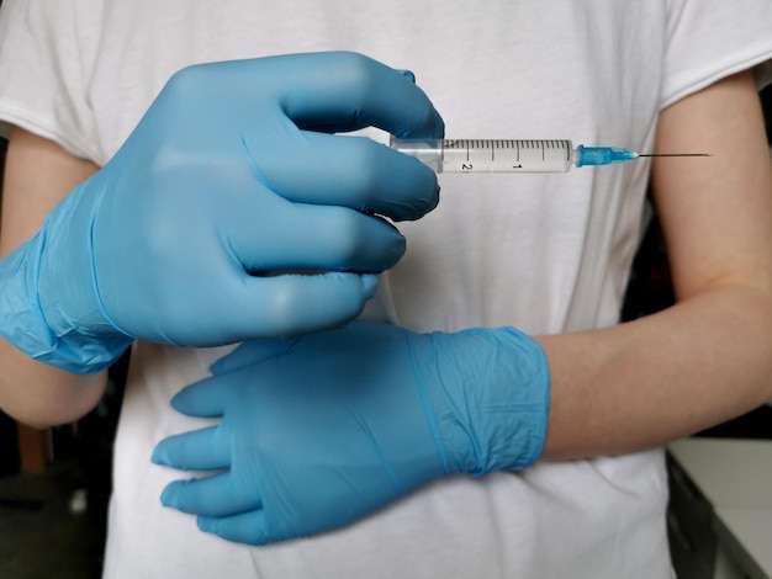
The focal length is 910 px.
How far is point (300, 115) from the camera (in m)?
0.373
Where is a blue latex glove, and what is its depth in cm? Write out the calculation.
Position in the image: (353, 425)
Edges: (157, 462), (545, 377)
Size in the image = sqrt((545 - 157)^2 + (462 - 377)^2) = 397 px
Actual size: about 19.0 cm
Depth = focal length * actual size / size in the image = 910 * 19.0 / 397 = 43.6 cm
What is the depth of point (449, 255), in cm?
44.9
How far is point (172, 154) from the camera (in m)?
0.362
